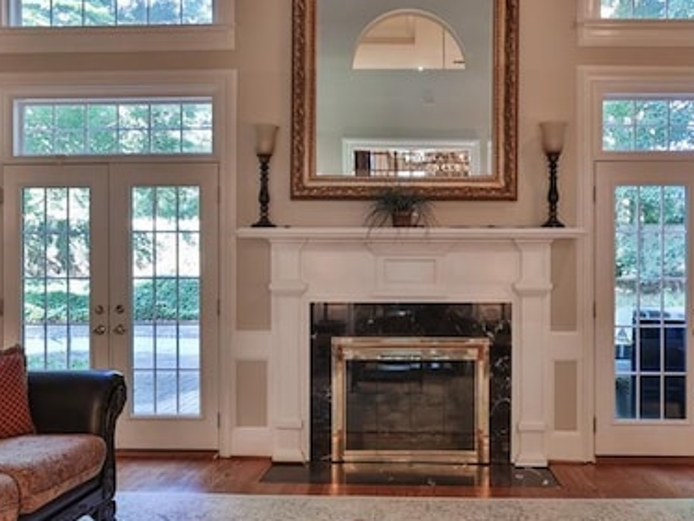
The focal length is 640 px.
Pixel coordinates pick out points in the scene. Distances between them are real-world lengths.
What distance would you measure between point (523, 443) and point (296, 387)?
5.10 feet

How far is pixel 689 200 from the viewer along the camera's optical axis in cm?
427

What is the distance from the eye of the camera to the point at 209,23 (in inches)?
180

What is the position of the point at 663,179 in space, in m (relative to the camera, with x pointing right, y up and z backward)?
(2.18, 0.56, -4.29)

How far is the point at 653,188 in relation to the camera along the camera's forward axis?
4312 millimetres

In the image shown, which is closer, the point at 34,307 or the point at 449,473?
the point at 449,473

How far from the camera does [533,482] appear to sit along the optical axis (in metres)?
3.80

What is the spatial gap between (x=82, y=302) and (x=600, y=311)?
3616mm

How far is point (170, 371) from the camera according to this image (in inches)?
181

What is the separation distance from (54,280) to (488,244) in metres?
3.04

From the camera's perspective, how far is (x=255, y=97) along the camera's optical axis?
14.8ft

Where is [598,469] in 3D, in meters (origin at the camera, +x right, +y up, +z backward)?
(1.64, -1.37, -4.07)

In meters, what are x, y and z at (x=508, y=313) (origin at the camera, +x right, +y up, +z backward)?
(1.09, -0.36, -4.24)

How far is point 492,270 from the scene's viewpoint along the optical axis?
4.24 m

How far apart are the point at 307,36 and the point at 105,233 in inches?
77.5

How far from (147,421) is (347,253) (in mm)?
1835

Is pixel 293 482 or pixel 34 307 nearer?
pixel 293 482

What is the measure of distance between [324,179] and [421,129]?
744mm

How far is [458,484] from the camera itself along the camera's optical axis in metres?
3.78

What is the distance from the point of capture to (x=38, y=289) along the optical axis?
15.4ft
